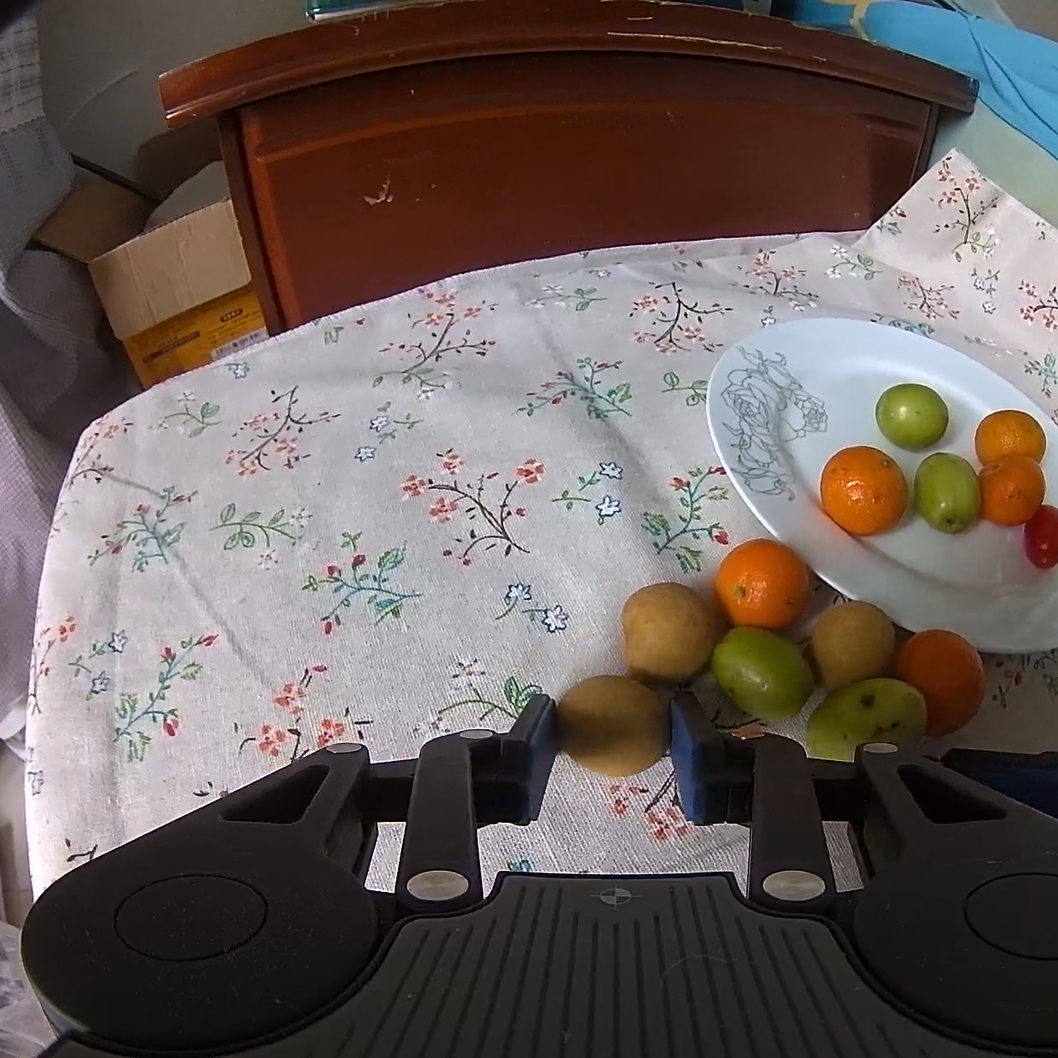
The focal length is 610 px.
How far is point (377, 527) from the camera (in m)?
0.212
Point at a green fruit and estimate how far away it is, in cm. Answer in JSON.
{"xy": [758, 666], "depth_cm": 16.6}
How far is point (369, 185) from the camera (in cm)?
23.9
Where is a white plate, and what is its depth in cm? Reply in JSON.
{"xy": [794, 395], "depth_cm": 26.6}
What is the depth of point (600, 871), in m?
0.147
